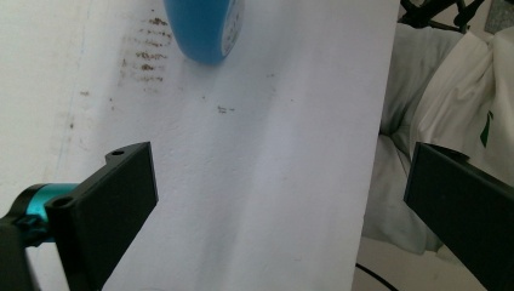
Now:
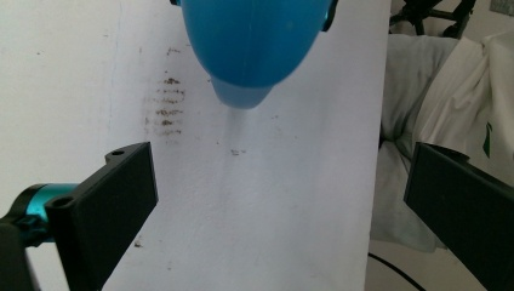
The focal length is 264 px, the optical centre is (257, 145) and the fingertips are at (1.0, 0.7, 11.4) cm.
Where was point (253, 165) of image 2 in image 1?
[243, 127]
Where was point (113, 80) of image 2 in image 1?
[89, 12]
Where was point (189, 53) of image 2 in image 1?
out of view
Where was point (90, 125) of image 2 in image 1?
[56, 59]
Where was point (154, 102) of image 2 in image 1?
[135, 42]
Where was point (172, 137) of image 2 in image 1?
[152, 84]
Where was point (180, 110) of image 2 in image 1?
[163, 55]
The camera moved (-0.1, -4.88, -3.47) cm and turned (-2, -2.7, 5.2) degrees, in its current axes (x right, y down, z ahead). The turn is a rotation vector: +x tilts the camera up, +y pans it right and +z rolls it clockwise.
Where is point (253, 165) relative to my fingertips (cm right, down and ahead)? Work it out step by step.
In image 1: (243, 127)
Lens distortion: small
Corrected for the turn = (243, 127) rotated by (2, 2.7, -5.2) degrees = (253, 119)
Disparity in y = 119 − 165 = -46 px
Pixels from centre = 119 − 145 = -26 px
Depth = (focal length × move down − pixels from centre × move ahead) ÷ disparity = (264 × (-4.88) − (-26) × (-3.47)) ÷ (-46) = (-1288.32 − 90.22) ÷ (-46) = -1378.54 ÷ (-46) = 30.0 cm
Right of the camera = (x − centre x) × depth ÷ focal length = (253 − 257) × 30.0 ÷ 264 = -0.5 cm
Down from the camera = (y − centre y) × depth ÷ focal length = (165 − 145) × 30.0 ÷ 264 = 2.3 cm
Offset = (right, down, depth) − fingertips = (-0.5, 2.3, 30.0) − (1.0, 0.7, 11.4) = (-1.5, 1.6, 18.6) cm
Between the fingers? no
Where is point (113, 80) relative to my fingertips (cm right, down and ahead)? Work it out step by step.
In image 1: (89, 12)
Lens distortion: small
Corrected for the turn = (89, 12) rotated by (2, 2.7, -5.2) degrees = (92, 20)
Disparity in y = 20 − 80 = -60 px
Pixels from centre = 20 − 145 = -125 px
Depth = (focal length × move down − pixels from centre × move ahead) ÷ disparity = (264 × (-4.88) − (-125) × (-3.47)) ÷ (-60) = (-1288.32 − 433.75) ÷ (-60) = -1722.07 ÷ (-60) = 28.7 cm
Right of the camera = (x − centre x) × depth ÷ focal length = (113 − 257) × 28.7 ÷ 264 = -15.7 cm
Down from the camera = (y − centre y) × depth ÷ focal length = (80 − 145) × 28.7 ÷ 264 = -7.1 cm
Offset = (right, down, depth) − fingertips = (-15.7, -7.1, 28.7) − (1.0, 0.7, 11.4) = (-16.7, -7.8, 17.3) cm
Between the fingers? no
